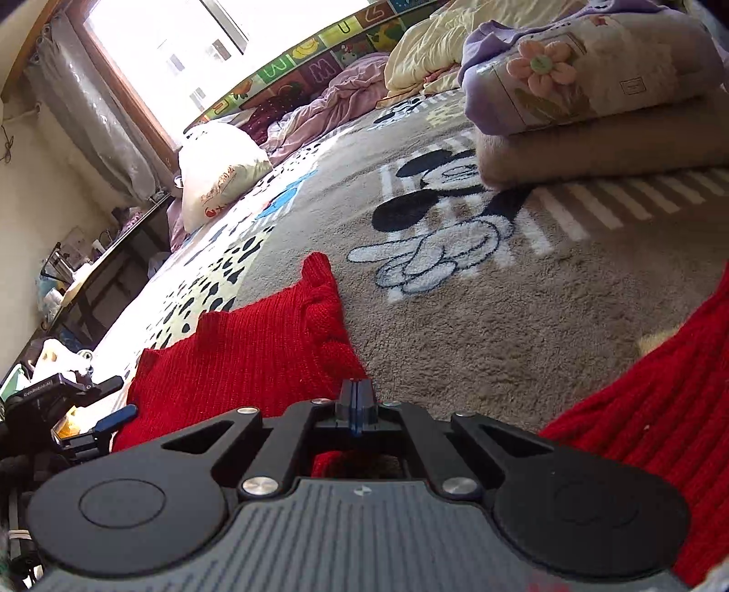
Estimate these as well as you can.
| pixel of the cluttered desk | [91, 273] |
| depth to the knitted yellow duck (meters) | Not found. |
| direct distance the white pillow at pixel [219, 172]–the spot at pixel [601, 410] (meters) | 1.145 |
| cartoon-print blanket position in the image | [456, 319] |
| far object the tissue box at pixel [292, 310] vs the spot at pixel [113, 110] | Not found. |
